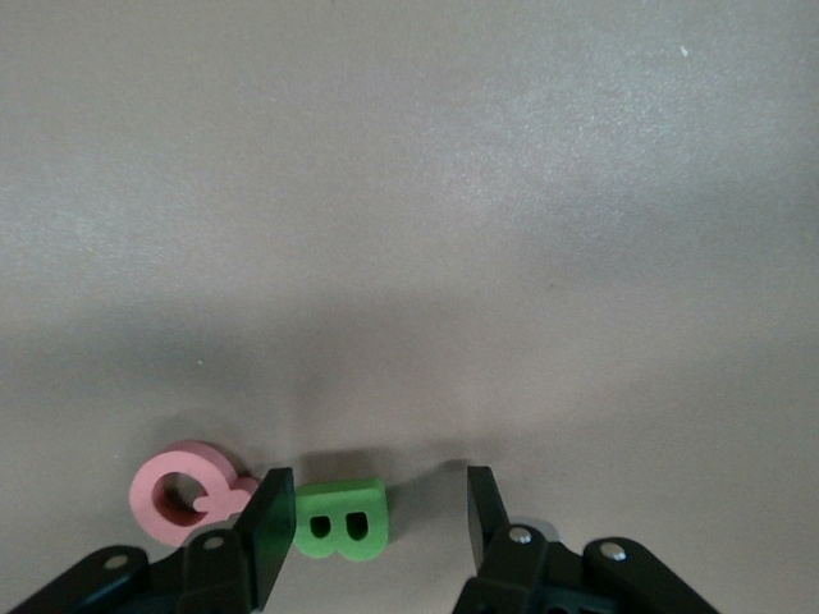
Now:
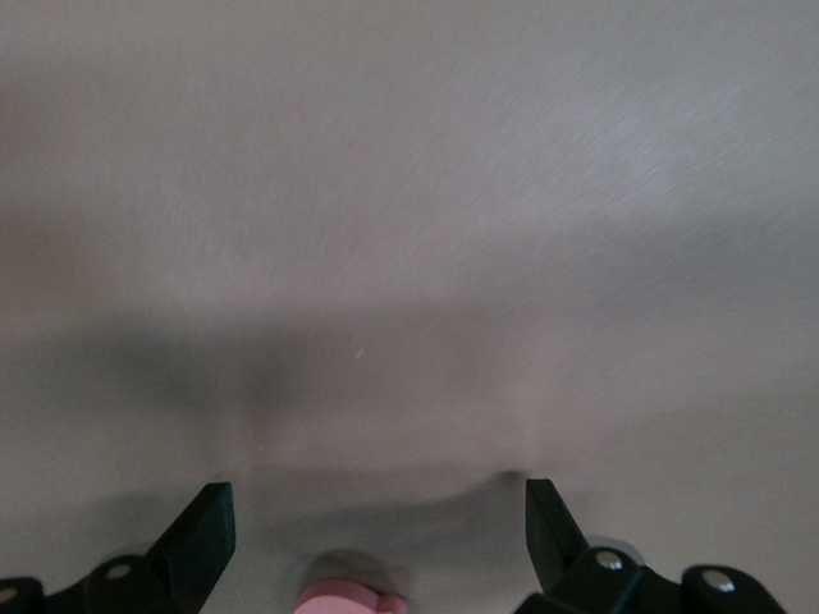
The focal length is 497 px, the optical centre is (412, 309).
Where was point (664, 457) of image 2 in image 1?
[494, 446]
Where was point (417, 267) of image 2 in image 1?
[246, 280]
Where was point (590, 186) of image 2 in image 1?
[402, 194]
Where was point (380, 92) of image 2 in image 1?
[195, 114]
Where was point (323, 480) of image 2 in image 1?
[177, 485]
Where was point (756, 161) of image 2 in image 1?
[557, 163]
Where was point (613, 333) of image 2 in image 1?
[436, 332]
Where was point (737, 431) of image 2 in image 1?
[560, 418]
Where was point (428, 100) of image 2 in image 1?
[241, 119]
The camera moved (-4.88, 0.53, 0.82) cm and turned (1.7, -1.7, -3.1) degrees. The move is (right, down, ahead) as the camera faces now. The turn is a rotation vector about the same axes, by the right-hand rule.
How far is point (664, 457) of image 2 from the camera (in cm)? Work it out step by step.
In image 1: (494, 446)
Lens distortion: small
With the camera's turn undone = (494, 446) rotated by (-1.7, 1.7, 3.1) degrees = (502, 467)
Parallax in x = 502 − 664 = -162 px
Pixels from centre = 502 − 412 = 90 px
Depth = (focal length × move right − pixels from centre × move ahead) / parallax = (497 × (-4.88) − 90 × 0.82) / (-162) = (-2425.36 − 73.8) / (-162) = -2499.16 / (-162) = 15.4 cm
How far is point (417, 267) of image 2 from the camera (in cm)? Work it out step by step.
In image 1: (246, 280)
Lens distortion: small
With the camera's turn undone = (246, 280) rotated by (-1.7, 1.7, 3.1) degrees = (264, 287)
Parallax in x = 264 − 417 = -153 px
Pixels from centre = 264 − 412 = -148 px
Depth = (focal length × move right − pixels from centre × move ahead) / parallax = (497 × (-4.88) − (-148) × 0.82) / (-153) = (-2425.36 − (-121.36)) / (-153) = -2304 / (-153) = 15.1 cm
